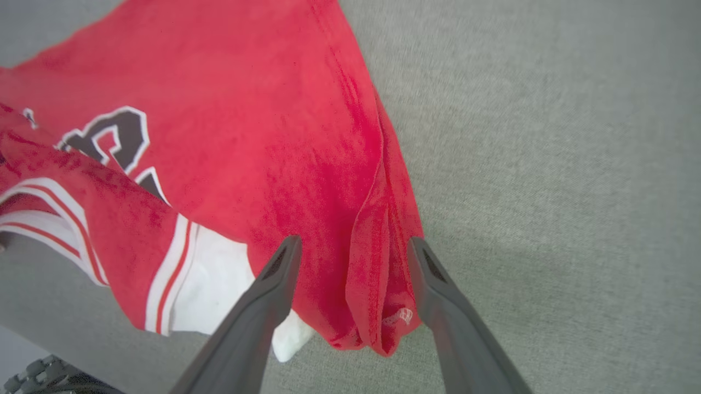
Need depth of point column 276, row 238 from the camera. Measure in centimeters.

15.0 cm.

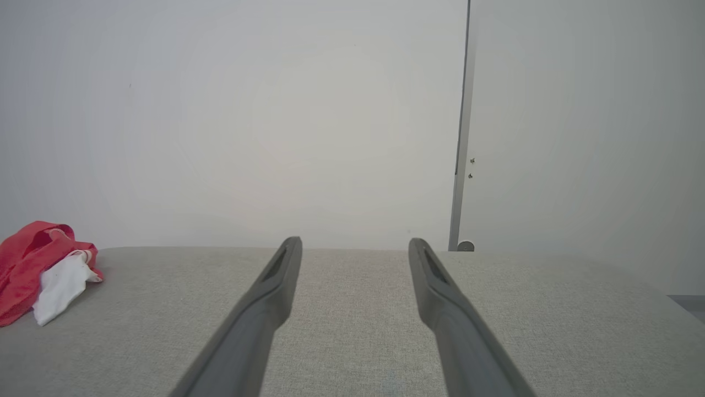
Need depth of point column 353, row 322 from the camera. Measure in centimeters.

31.0 cm.

